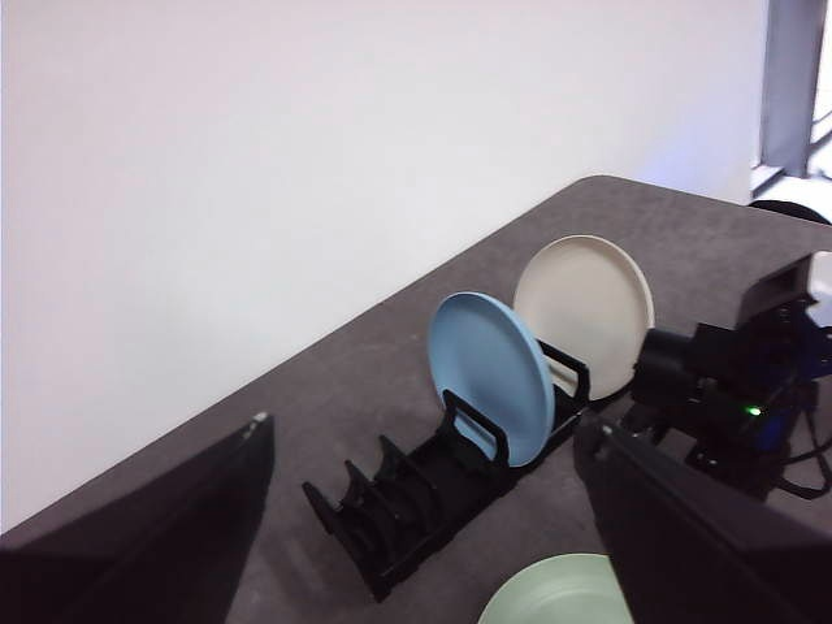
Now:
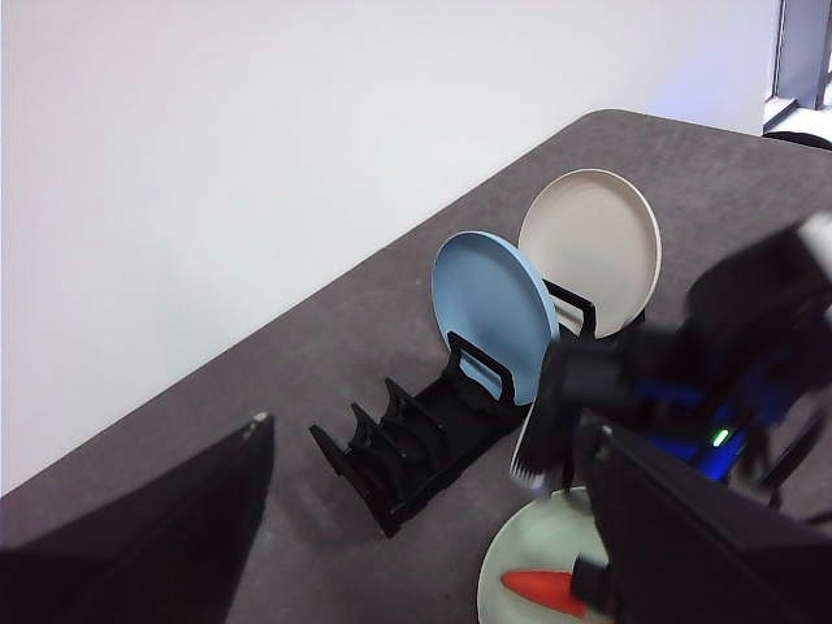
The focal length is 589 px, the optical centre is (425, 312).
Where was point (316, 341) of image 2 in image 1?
[311, 394]
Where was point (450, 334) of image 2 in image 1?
[445, 392]
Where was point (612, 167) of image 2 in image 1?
[605, 232]
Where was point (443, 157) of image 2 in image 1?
[442, 217]
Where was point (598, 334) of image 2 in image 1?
[592, 396]
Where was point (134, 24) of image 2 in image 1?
[151, 87]
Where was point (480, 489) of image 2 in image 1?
[472, 553]
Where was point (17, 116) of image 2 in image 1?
[31, 170]
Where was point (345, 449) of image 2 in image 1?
[336, 507]
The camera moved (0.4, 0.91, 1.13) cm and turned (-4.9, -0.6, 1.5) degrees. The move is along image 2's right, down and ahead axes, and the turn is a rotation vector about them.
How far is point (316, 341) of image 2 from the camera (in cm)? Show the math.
Same point in image 1: (311, 394)
Lens distortion: small
Corrected for the turn = (311, 394) rotated by (4.9, 0.6, -1.5) degrees = (320, 346)
Parallax in y = 346 - 341 = 5 px, too small to triangulate
Depth ≈ 87.1 cm
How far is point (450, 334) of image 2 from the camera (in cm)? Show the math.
Same point in image 1: (445, 392)
Lens distortion: small
Corrected for the turn = (445, 392) rotated by (4.9, 0.6, -1.5) degrees = (452, 341)
Parallax in y = 341 - 334 = 7 px, too small to triangulate
Depth ≈ 71.2 cm
